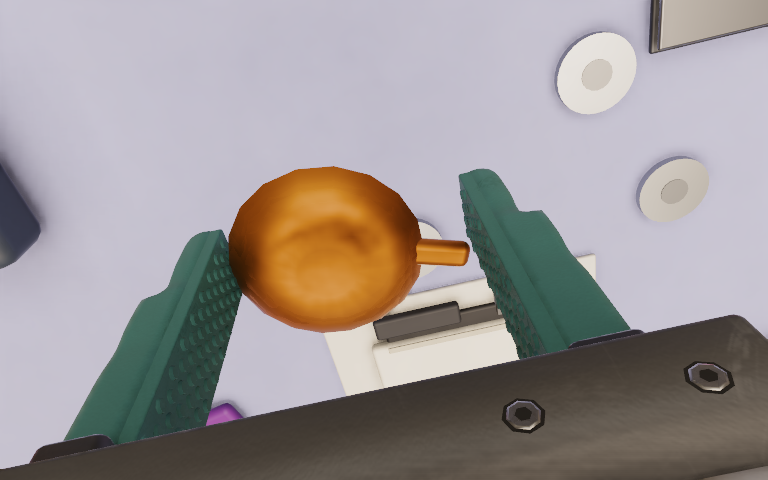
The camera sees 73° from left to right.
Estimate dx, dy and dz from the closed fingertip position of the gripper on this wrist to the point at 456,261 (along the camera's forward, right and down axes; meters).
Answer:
(-0.003, 0.032, 0.009)

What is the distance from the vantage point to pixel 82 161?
24.0cm

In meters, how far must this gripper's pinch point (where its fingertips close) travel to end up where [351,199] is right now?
0.021

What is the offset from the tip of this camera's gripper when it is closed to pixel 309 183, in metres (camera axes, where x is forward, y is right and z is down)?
(-0.020, -0.008, -0.012)

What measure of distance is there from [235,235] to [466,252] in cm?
6.5

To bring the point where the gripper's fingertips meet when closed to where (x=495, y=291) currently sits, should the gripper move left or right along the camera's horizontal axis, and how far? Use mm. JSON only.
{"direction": "right", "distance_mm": 37}

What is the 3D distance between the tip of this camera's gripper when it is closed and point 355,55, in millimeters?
107

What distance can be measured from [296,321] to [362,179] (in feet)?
0.154

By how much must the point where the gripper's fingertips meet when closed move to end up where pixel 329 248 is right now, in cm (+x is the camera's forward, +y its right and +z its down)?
(-1.6, -0.4, 0.5)

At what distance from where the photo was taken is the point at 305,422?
6.4 cm

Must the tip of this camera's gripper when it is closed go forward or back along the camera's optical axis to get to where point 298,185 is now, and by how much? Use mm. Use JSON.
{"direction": "back", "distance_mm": 20}

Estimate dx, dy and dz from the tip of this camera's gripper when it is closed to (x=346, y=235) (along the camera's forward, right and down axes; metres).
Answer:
(-0.017, 0.001, 0.002)

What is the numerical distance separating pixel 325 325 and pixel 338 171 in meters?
0.046

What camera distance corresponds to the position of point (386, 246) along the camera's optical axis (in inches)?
5.46

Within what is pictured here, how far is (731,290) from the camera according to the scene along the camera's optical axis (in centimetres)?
31.0

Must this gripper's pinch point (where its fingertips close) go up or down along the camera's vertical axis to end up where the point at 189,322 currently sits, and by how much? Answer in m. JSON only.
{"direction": "down", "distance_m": 0.021}

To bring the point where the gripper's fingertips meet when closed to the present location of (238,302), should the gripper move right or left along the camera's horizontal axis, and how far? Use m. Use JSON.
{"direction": "left", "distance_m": 0.031}

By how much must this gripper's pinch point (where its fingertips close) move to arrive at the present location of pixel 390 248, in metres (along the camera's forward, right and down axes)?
(-0.013, 0.013, 0.005)

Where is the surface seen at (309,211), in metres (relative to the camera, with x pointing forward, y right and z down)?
(0.132, -0.019, -0.007)

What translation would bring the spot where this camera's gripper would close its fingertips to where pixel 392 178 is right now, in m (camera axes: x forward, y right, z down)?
(0.104, 0.015, -0.028)
